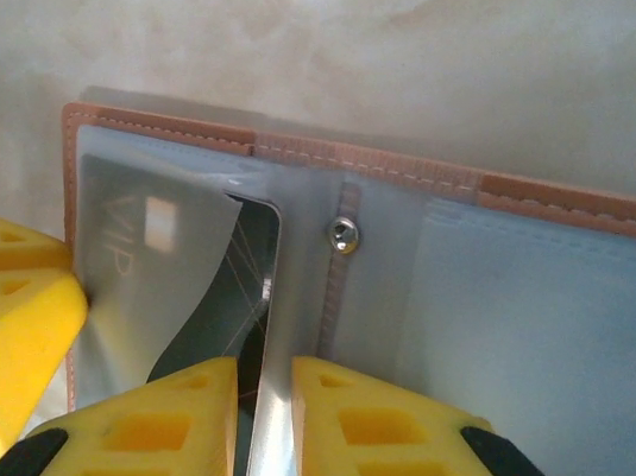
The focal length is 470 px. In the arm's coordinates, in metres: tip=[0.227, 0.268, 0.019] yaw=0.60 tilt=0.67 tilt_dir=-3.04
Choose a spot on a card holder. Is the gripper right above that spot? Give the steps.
Card holder: pixel (485, 293)
Where the gripper would land: (269, 377)
Gap right in the picture: about 0.038 m
Gap up in the picture: about 0.024 m
Picture right, in the arm's axes = (cos(yaw), sin(yaw)) = (cos(0.60), sin(0.60)) = (0.825, 0.565)
Picture up, in the arm's axes = (-sin(yaw), cos(yaw)) = (-0.565, 0.825)
Move = gap right * picture right + gap up * picture up = 0.038 * (0.825, 0.565) + 0.024 * (-0.565, 0.825) = (0.018, 0.041) m
Goal = tip + move = (0.227, 0.268) + (0.018, 0.041) = (0.245, 0.309) m
Length of the move = sqrt(0.018^2 + 0.041^2) = 0.045 m
Lined up (within 0.02 m)? 0.045 >= 0.02, so no
